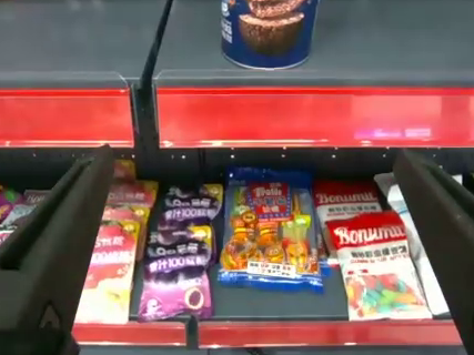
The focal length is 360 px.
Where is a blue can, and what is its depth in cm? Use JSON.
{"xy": [269, 14], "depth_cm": 25.1}
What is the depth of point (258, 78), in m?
0.271
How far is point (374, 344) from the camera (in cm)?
54.2
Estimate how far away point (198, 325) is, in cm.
51.5
